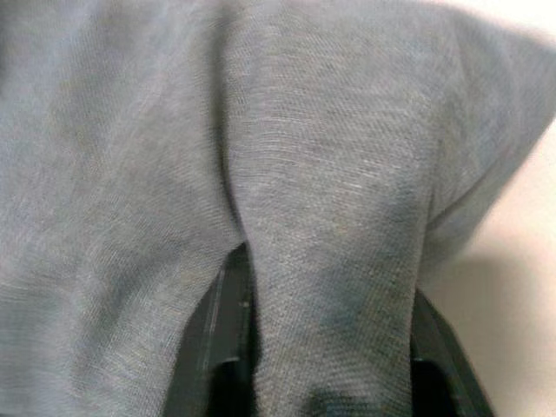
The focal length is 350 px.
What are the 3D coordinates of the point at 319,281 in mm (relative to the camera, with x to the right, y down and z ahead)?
(8, 15, 68)

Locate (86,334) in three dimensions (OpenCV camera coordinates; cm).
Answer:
(-5.2, 3.6, 9.5)

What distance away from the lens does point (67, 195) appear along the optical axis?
10.6 cm

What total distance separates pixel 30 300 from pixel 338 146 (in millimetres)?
98

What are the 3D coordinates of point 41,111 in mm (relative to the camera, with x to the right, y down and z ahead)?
(-78, -31, 117)

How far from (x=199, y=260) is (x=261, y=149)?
0.034 metres

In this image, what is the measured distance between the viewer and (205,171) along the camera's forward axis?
98 mm

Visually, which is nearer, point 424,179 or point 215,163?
point 424,179

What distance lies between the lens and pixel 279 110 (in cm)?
8.8

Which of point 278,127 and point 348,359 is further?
point 278,127

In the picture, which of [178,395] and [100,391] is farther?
[100,391]

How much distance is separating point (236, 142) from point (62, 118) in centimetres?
6.3

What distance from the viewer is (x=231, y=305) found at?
0.242ft

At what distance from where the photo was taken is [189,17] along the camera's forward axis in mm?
110

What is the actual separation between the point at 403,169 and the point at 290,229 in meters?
0.026

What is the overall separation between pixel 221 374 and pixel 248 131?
0.058 meters

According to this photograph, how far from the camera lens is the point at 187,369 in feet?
0.214

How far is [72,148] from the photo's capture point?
0.110 metres

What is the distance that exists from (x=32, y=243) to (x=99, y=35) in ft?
0.243

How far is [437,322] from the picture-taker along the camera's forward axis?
71 millimetres

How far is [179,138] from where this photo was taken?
10.1 cm
